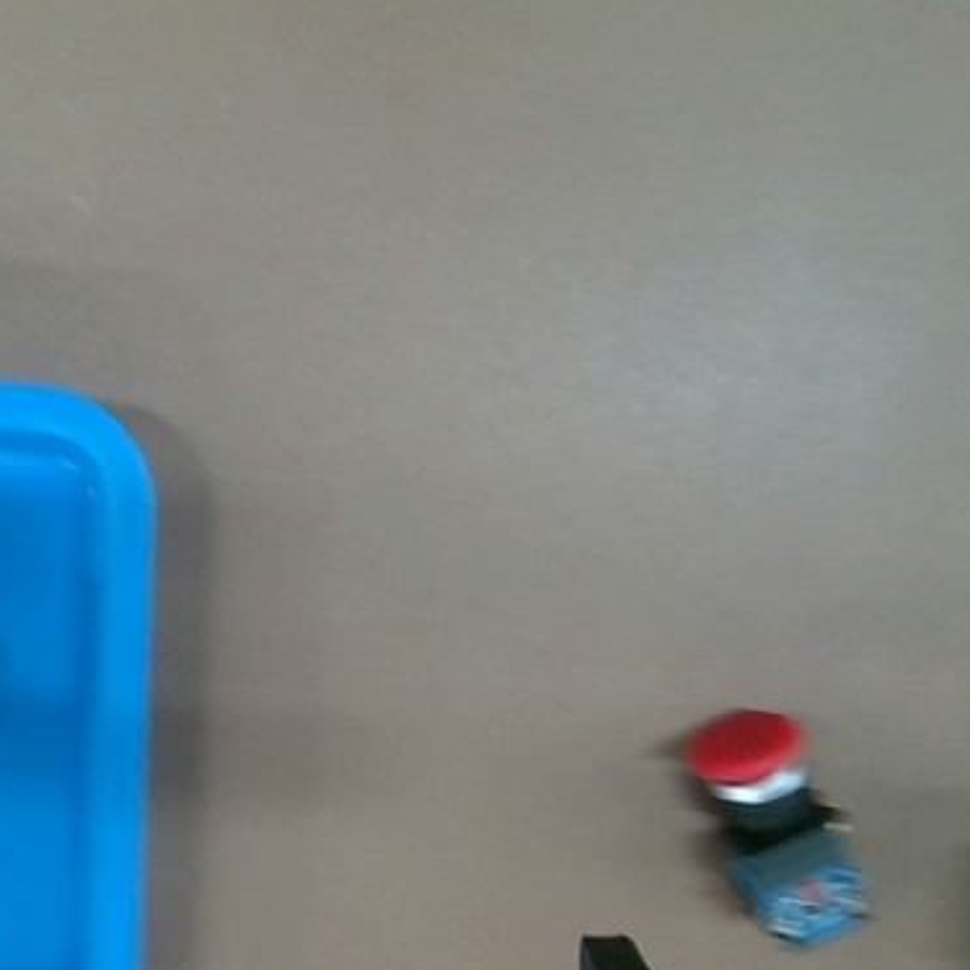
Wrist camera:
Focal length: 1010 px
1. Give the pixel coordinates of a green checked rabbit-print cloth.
not visible
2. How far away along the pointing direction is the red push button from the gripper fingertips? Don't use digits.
seven inches
